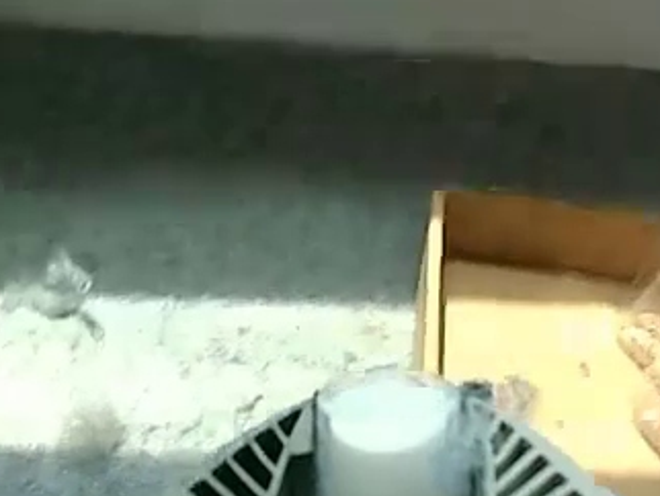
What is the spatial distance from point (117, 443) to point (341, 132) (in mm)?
210

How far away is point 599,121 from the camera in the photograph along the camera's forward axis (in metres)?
0.530

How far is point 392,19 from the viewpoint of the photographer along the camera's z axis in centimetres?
52.3

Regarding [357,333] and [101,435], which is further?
[357,333]

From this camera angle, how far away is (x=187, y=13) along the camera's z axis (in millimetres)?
514

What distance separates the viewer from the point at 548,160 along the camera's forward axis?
507mm

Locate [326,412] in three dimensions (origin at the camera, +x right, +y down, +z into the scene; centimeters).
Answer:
(0.0, 2.2, 12.5)

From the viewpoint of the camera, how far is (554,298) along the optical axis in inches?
17.68

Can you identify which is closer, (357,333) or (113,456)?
(113,456)

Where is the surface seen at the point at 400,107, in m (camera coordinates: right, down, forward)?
(0.040, -0.078, 0.520)

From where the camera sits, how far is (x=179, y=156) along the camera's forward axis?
480 mm

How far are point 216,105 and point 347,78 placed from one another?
0.077 metres

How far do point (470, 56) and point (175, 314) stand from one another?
0.797 ft

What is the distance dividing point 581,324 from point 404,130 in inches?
5.75

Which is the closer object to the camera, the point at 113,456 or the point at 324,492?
the point at 324,492

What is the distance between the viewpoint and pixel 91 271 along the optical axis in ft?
1.414

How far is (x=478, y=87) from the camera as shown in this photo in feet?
1.757

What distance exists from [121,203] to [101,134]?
0.047m

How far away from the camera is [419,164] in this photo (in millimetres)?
495

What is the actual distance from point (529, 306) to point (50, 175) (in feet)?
0.799

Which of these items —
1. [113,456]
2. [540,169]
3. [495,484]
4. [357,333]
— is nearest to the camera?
[495,484]

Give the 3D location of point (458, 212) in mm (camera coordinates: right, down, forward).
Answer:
(61, -17, 441)

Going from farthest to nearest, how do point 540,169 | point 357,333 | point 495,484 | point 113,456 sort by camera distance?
1. point 540,169
2. point 357,333
3. point 113,456
4. point 495,484
